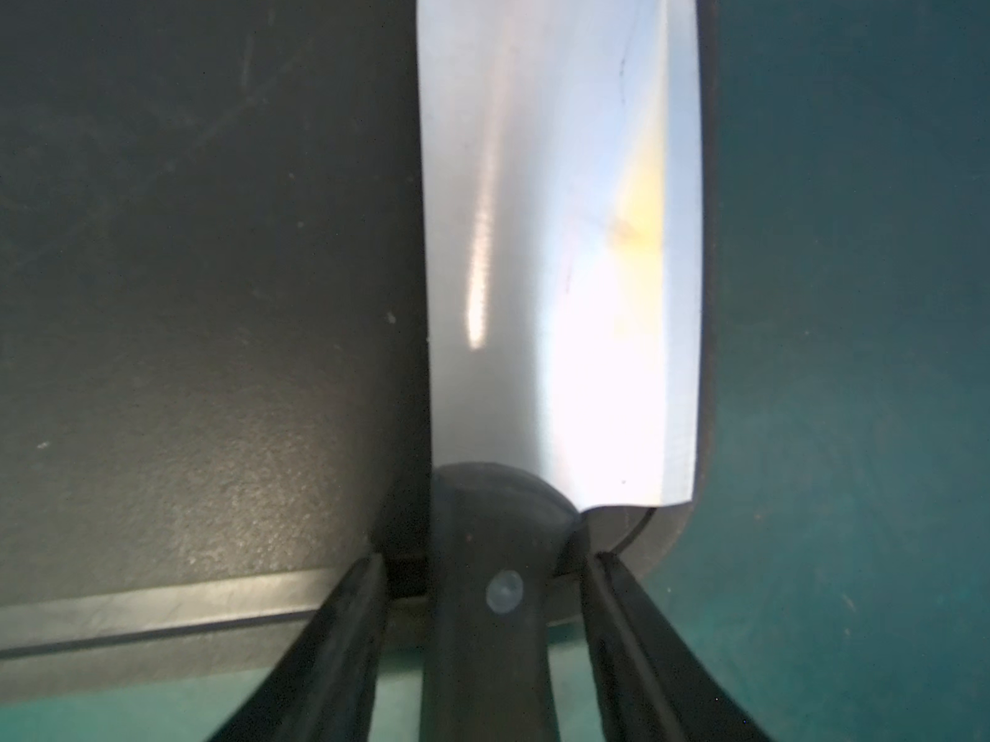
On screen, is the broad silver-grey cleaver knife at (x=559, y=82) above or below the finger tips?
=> above
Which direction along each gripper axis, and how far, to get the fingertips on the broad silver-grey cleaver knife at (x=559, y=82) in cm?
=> 1.4 right, 9.7 up and 4.7 forward
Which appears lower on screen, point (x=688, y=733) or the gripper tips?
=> point (x=688, y=733)
